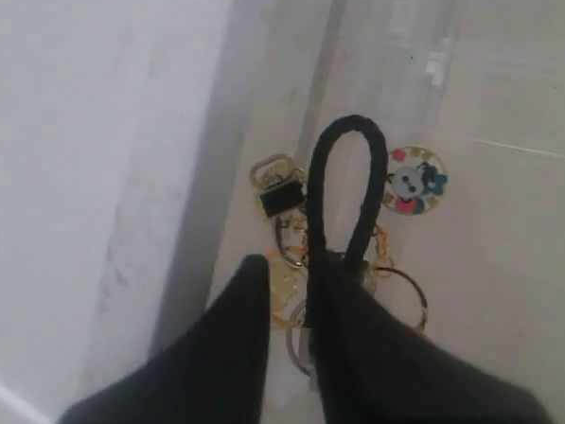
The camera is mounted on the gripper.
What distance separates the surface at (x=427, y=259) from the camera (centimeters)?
32 cm.
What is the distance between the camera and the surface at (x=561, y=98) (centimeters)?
28 cm.
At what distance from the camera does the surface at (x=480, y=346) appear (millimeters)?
299 mm.
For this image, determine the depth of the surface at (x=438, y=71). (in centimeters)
31 cm.
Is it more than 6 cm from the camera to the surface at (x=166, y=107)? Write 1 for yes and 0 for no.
1
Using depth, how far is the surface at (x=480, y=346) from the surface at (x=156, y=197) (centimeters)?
26 cm.
